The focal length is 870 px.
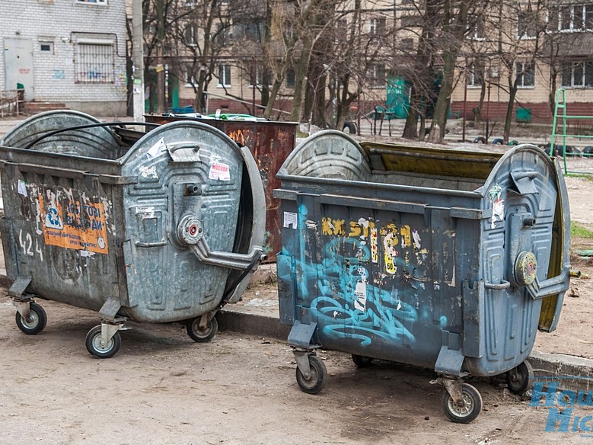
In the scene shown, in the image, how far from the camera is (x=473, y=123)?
120ft

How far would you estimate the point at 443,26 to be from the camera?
22.3m

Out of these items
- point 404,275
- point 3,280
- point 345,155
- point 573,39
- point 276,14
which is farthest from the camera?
point 573,39

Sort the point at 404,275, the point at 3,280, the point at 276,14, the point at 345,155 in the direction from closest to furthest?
the point at 404,275 → the point at 345,155 → the point at 3,280 → the point at 276,14

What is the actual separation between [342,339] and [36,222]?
7.93ft

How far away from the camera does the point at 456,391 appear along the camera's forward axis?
14.4 feet

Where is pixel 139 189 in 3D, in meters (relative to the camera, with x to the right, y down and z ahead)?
(-0.97, -0.20, 5.37)

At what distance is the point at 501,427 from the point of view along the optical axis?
14.3 feet

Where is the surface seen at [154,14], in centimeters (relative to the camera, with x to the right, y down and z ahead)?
(-600, -874, 3655)

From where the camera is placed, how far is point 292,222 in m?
4.91

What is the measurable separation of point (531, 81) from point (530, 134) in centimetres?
509

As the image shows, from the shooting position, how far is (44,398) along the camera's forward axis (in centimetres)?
481

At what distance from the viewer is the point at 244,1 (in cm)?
3548

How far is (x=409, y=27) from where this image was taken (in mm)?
21524

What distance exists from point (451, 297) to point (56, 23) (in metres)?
32.1

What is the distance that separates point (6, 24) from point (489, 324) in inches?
1236

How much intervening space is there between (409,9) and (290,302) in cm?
1856

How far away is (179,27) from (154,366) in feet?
108

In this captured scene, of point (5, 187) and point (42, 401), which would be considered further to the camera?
point (5, 187)

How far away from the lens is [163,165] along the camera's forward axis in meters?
5.45

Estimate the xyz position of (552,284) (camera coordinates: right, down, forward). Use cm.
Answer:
(140, 34, 473)

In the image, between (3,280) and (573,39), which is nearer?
(3,280)

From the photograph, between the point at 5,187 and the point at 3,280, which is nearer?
the point at 5,187
